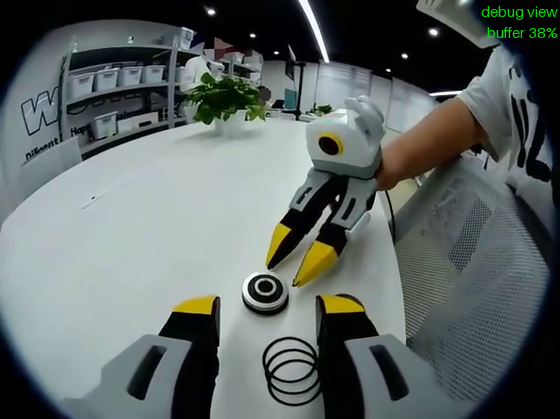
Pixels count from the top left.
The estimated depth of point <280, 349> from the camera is 0.123 m.
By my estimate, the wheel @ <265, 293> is 0.149 m from the camera.
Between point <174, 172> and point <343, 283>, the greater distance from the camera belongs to point <174, 172>.
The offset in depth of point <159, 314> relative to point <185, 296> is -0.024 m.
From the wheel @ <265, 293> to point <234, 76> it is 4.153 m.
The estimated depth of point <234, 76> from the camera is 3.008 m.
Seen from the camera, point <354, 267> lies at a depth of 0.208 m.
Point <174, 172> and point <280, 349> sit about 0.420 m from each other.
